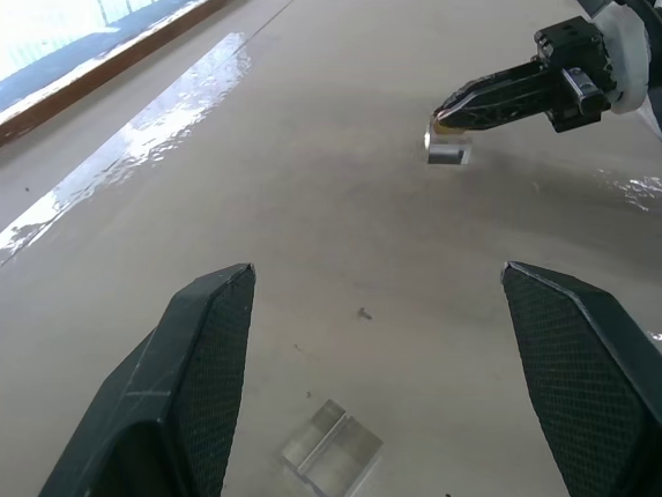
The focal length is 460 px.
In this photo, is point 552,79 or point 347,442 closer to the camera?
point 347,442

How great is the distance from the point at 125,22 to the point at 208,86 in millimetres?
131

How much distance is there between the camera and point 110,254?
237 mm

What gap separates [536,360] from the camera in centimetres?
8.7

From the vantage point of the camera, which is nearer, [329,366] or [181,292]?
[181,292]

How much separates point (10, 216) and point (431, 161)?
25.5 cm

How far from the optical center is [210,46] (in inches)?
16.58

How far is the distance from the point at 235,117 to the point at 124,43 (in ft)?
0.469

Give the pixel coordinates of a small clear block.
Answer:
(447, 149)

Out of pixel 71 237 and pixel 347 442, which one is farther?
pixel 71 237

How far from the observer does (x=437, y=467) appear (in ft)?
0.539

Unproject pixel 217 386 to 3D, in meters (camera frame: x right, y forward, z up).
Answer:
(-0.018, 0.074, -0.022)

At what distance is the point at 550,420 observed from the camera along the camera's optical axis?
8.0 cm

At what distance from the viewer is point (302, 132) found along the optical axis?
317 mm

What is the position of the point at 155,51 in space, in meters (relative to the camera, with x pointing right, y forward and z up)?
(-0.160, 0.416, 0.180)

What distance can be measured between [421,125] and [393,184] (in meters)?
0.071

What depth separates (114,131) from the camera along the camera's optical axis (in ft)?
1.056

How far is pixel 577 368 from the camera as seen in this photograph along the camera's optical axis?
0.072 metres
